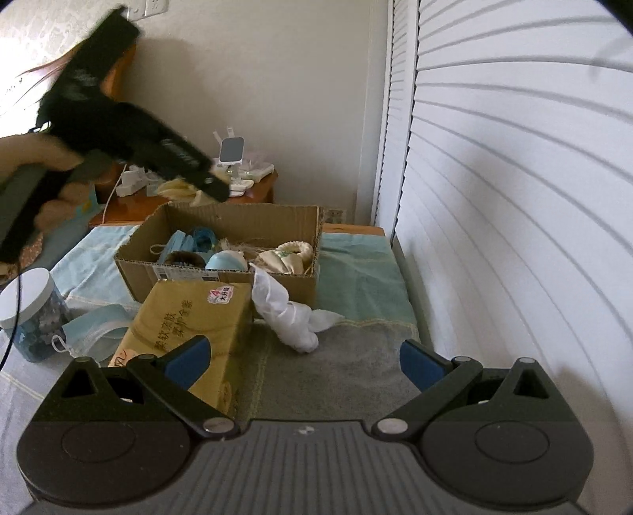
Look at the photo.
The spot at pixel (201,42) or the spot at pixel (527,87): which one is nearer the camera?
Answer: The spot at pixel (527,87)
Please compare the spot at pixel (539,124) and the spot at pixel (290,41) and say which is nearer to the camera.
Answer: The spot at pixel (539,124)
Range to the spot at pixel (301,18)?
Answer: 65.3 cm
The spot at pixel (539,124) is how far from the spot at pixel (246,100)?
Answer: 90.6 cm
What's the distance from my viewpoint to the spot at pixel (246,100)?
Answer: 81.8 cm
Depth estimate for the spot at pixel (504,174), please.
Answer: 16.1 cm
